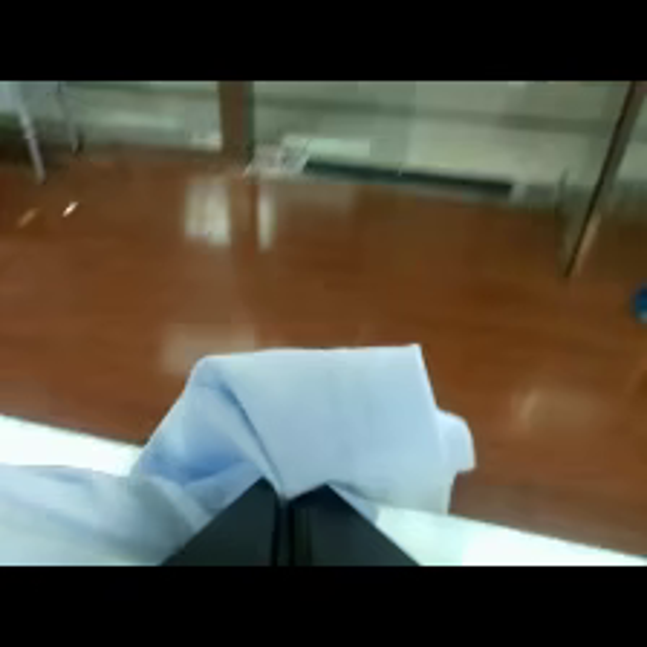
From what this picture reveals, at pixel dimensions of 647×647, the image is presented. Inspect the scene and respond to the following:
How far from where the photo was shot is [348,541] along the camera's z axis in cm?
14.6
